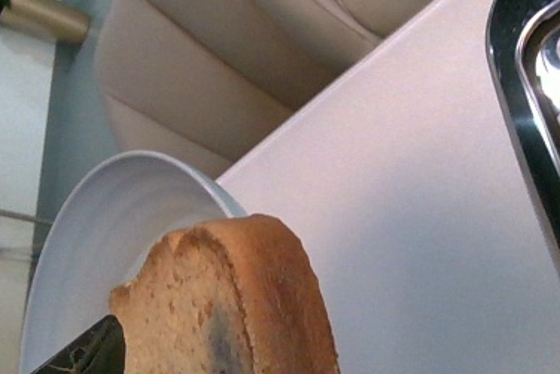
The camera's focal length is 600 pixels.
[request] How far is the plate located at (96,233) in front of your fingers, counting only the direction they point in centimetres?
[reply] 13.5 centimetres.
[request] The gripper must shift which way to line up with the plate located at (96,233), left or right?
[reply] Left.
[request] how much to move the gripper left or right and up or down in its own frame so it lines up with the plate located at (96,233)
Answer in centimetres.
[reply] Left 10.2 centimetres, down 6.5 centimetres.
